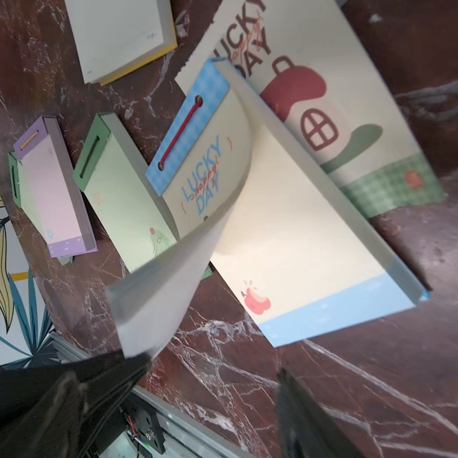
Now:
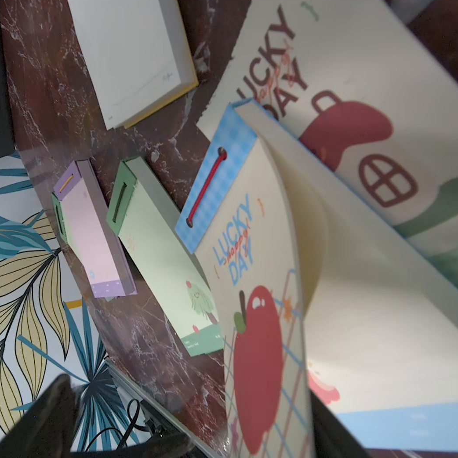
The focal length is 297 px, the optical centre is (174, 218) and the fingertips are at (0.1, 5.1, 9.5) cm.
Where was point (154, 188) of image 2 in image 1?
[126, 142]
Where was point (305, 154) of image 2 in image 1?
[263, 106]
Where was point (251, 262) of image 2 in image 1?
[217, 191]
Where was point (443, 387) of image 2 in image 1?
[339, 279]
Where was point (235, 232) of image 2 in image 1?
[204, 170]
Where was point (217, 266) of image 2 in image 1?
[185, 202]
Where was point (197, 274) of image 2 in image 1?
[161, 218]
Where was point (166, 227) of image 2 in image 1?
[135, 177]
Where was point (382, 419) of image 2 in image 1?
[298, 315]
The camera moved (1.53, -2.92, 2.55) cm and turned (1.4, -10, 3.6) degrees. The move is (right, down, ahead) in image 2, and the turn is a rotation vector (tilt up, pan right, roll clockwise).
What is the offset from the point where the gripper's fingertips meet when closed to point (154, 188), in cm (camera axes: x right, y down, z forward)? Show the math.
Same point in image 1: (126, 142)
Lens distortion: small, but non-square pixels can throw off triangulation
Depth ≈ 21.6 cm
Right of the camera ≈ -1.4 cm
Down from the camera ≈ -2.0 cm
Offset = (right, down, depth) − fingertips = (-1.4, -2.0, 21.6) − (0.1, 5.1, 9.5) = (-1.5, -7.1, 12.1) cm
If I closed now, would that point be between the fingertips? no
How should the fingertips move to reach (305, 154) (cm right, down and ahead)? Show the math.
Same point in image 1: (263, 106)
Lens distortion: small, but non-square pixels can throw off triangulation
Depth ≈ 11.8 cm
Right of the camera = (x − centre x) × depth / focal length = (305 − 174) × 11.8 / 297 = 5.2 cm
Down from the camera = (y − centre y) × depth / focal length = (154 − 218) × 11.8 / 297 = -2.5 cm
Offset = (right, down, depth) − fingertips = (5.2, -2.5, 11.8) − (0.1, 5.1, 9.5) = (5.1, -7.6, 2.3) cm
If I closed now, would that point be between the fingertips? no
